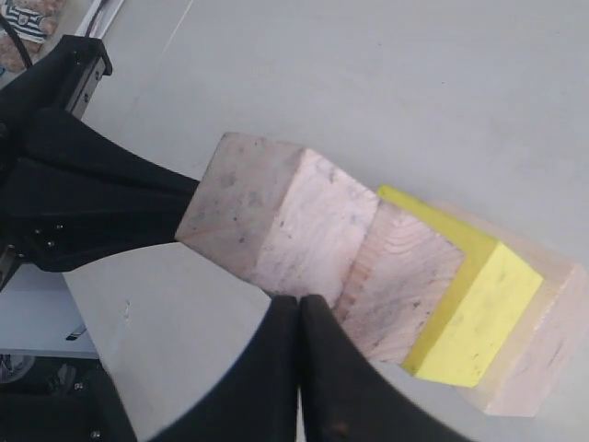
Where along the depth axis is the point at 560,310, counting from the camera? (in inches) Roughly is fine. Don't use digits.
Eight inches.

distance camera the point at 203,307
(in inches) Roughly is fine. Don't use digits.
Nineteen inches.

Which is further into the scene, the point at 282,317 or the point at 84,126?
The point at 84,126.

depth of the point at 378,118
(in inches) Roughly is fine. Don't use digits.
Sixteen inches.

